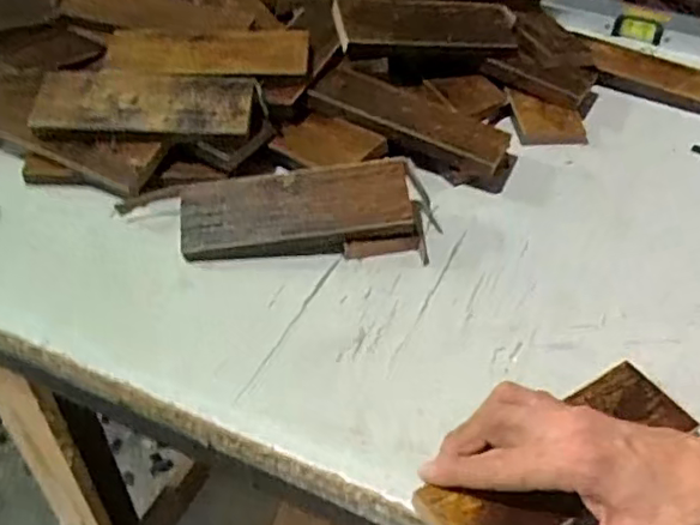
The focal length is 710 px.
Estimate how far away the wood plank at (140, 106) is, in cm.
59.8
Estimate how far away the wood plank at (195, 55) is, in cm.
64.5
